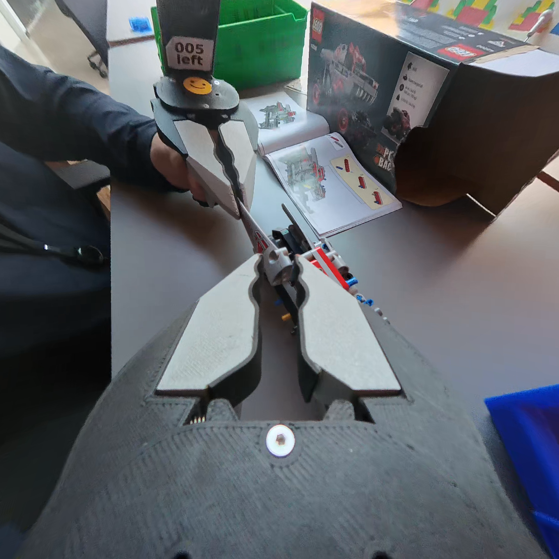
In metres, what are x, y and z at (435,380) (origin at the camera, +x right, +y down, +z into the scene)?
(0.044, 0.029, 0.067)

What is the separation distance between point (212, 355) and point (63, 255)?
14.22 inches

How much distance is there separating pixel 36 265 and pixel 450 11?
0.618 meters

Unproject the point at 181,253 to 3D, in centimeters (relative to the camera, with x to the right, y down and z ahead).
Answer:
(-12.3, -3.3, 29.5)

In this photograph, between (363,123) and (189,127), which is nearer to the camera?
(189,127)

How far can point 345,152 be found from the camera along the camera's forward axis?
36.6 centimetres

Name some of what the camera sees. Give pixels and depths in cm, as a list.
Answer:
- green bin (260,39): 44.7 cm
- open instruction booklet (326,181): 34.7 cm
- lego box (393,90): 26.6 cm

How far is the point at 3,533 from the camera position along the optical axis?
0.731 ft

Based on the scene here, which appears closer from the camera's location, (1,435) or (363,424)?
(363,424)

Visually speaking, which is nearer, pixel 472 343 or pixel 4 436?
pixel 472 343

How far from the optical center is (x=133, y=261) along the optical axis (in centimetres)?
29.2

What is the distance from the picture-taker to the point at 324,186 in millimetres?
343

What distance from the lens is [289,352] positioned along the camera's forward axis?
8.89 inches

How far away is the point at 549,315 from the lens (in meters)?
0.231

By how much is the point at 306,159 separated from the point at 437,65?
0.585ft

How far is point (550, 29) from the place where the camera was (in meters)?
0.247

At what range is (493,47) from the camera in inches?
8.61

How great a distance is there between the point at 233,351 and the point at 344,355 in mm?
35
